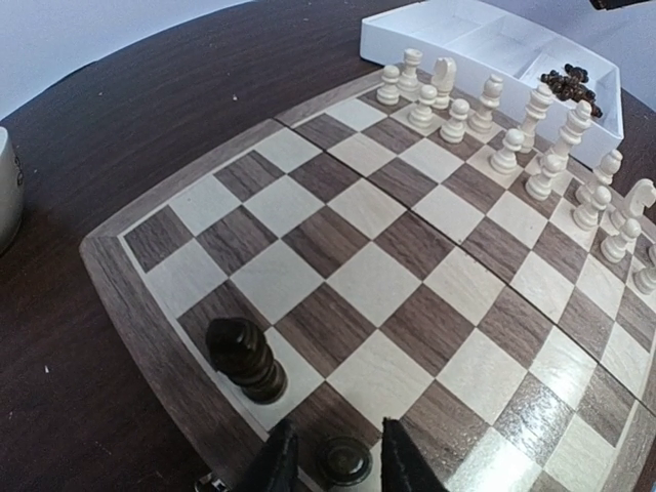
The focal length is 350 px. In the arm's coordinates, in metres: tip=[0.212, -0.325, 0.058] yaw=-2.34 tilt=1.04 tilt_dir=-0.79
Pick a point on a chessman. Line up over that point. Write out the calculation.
Chessman: at (343, 461)
Spot straight below the gripper: (338, 440)
Offset right in the picture ≈ 0.001 m
Offset up in the picture ≈ -0.007 m
Picture right, in the arm's axes = (cos(yaw), sin(yaw)) = (cos(-2.34), sin(-2.34)) = (-0.696, -0.718)
Picture up, in the arm's axes = (-sin(yaw), cos(yaw)) = (0.718, -0.696)
Move = offset right · picture right + offset up · picture up = 0.001 · (-0.696, -0.718) + (-0.007) · (0.718, -0.696) = (-0.006, 0.004) m
Goal = tip + move = (0.212, -0.325) + (-0.006, 0.004) = (0.206, -0.321) m
Distance to move = √((-0.006)² + 0.004²) = 0.007 m
Lined up before moving (within 0.02 m)? 0.007 < 0.02, so yes
